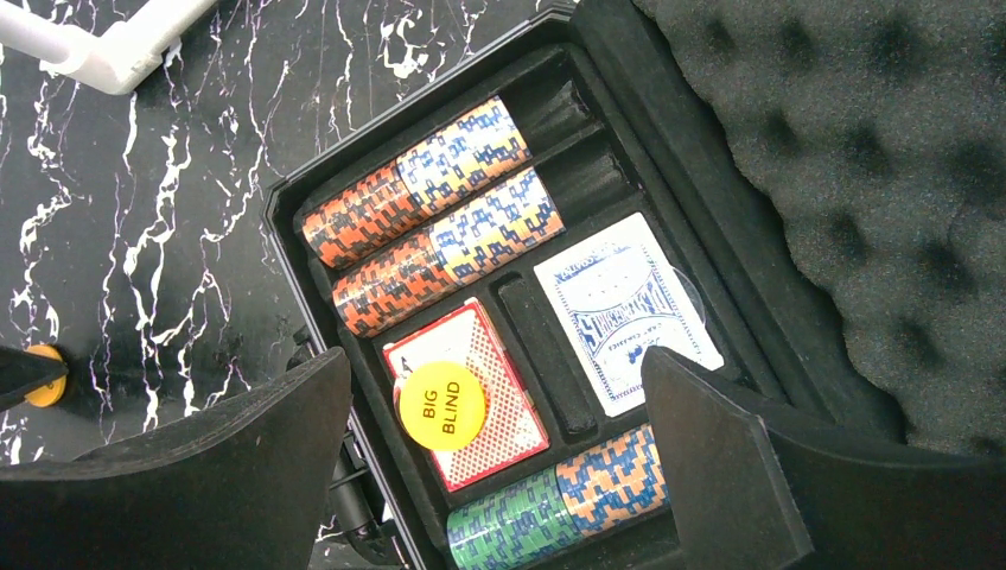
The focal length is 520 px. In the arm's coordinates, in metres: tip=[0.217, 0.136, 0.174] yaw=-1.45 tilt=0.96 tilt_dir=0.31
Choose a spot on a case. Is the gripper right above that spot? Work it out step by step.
Case: at (630, 153)
Where the gripper would land: (565, 340)
Gap right in the picture: about 0.038 m
Gap up in the picture: about 0.095 m
Picture right, in the arm's axes = (cos(yaw), sin(yaw)) = (cos(-1.45), sin(-1.45)) = (0.121, -0.993)
Picture up, in the arm's axes = (-sin(yaw), cos(yaw)) = (0.993, 0.121)
Move = gap right * picture right + gap up * picture up = 0.038 * (0.121, -0.993) + 0.095 * (0.993, 0.121) = (0.099, -0.026) m
New position = tip + move = (0.217, 0.136) + (0.099, -0.026) = (0.316, 0.110) m
Distance to move = sqrt(0.099^2 + (-0.026)^2) = 0.102 m
Lined up (within 0.02 m)? 0.102 >= 0.02, so no
